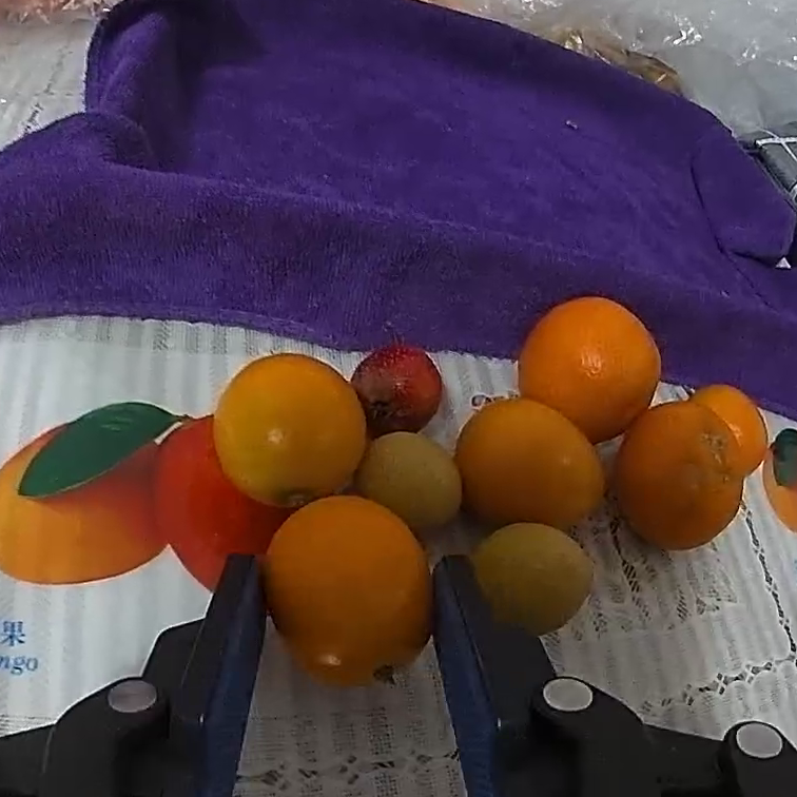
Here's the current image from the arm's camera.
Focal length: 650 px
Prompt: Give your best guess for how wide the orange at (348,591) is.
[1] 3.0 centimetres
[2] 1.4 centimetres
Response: 1

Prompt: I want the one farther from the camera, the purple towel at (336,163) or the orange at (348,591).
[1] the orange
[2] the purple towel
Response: 2

